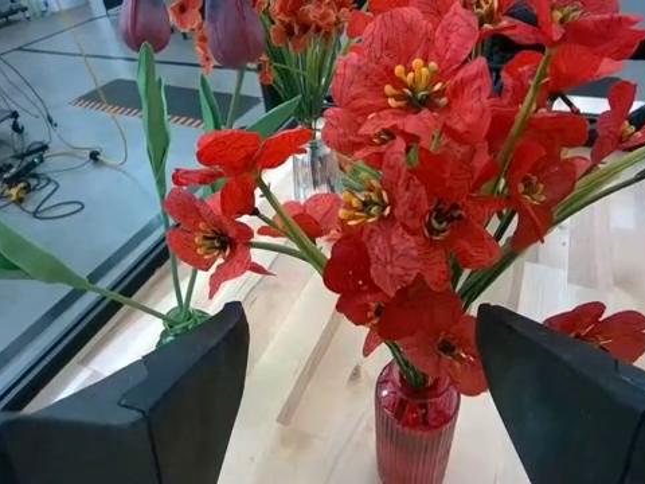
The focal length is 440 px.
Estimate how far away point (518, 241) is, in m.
0.135
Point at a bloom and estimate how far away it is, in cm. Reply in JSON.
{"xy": [208, 237], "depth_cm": 12.0}
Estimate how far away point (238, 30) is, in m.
0.254
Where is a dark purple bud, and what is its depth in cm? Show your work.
Location: (235, 28)
Edges: (209, 35), (264, 29)
Size in the image = √((264 − 209)² + (35 − 29)²) = 55 px
True size ≈ 3.3 cm
Distance from the camera = focal length × true size / size in the image = 440 × 3.3 / 55 = 26.4 cm
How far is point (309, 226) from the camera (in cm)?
15.7
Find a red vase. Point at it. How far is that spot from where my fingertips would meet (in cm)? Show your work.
Where the fingertips would meet: pixel (365, 322), depth ≈ 11.0 cm
Red vase: pixel (415, 410), depth ≈ 25.2 cm
Forward = object depth − fingertip depth = 25.2 − 11.0 = 14.2 cm
Right of the fingertips ≈ 4.3 cm
Down from the fingertips ≈ 7.6 cm
Total distance = √(forward² + right² + down²) = √(14.2² + 4.3² + 7.6²) = 16.7 cm
